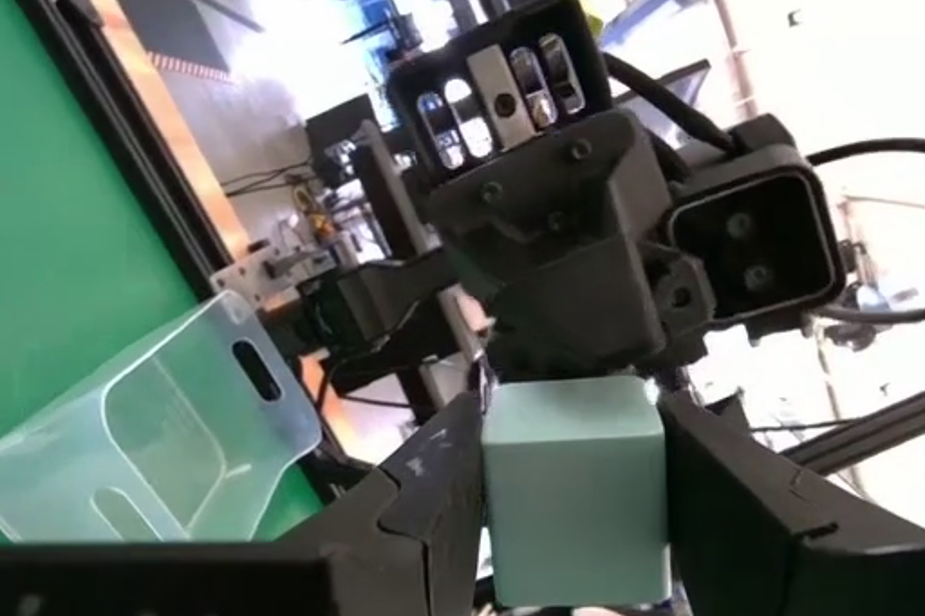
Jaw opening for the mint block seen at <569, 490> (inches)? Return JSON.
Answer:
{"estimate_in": 1.1}
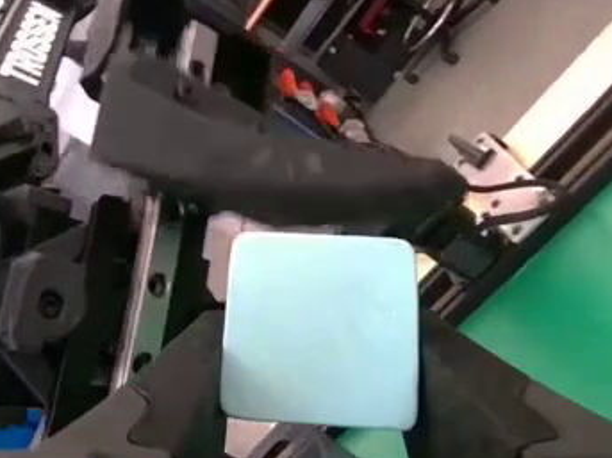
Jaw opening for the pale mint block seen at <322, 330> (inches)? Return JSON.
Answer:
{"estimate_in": 1.2}
